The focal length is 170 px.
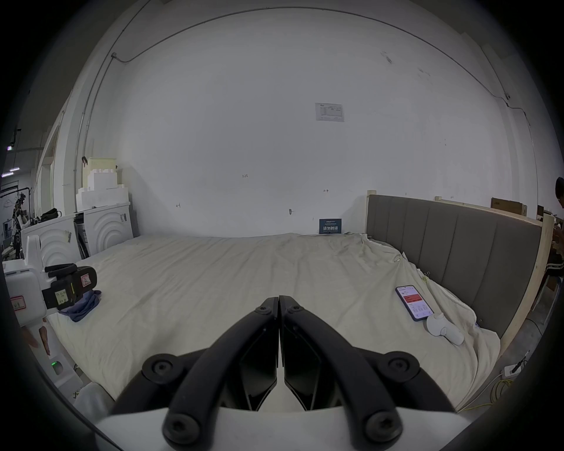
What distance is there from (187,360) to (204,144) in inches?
57.28

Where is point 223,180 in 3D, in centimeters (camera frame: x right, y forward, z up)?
(-45.8, 122.1, 35.5)

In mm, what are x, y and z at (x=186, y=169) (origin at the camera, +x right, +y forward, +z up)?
(-802, 1210, 475)

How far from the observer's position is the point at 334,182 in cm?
119.1

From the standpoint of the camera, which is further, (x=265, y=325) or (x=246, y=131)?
(x=246, y=131)

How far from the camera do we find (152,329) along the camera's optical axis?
0.31 m

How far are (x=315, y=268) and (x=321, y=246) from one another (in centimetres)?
27.9

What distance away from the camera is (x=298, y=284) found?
0.57 m

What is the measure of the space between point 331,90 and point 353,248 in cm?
123.6

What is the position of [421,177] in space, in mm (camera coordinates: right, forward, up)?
(1257, 1125, 436)

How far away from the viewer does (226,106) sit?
1.09m

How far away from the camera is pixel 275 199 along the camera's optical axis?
1237 millimetres

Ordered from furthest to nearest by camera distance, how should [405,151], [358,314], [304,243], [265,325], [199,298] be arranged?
[405,151], [304,243], [199,298], [358,314], [265,325]

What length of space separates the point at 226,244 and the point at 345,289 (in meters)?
0.78

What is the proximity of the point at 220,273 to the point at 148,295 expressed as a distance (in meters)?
0.31

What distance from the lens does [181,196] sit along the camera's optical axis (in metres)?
1.26

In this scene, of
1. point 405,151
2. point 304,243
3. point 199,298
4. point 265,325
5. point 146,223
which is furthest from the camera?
point 146,223

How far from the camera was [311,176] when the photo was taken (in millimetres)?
1192

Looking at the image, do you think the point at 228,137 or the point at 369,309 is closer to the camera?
the point at 369,309

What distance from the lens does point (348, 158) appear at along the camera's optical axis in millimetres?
1149

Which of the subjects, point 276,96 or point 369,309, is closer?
point 369,309

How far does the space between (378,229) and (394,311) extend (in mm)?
668

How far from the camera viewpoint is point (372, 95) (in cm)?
100.5
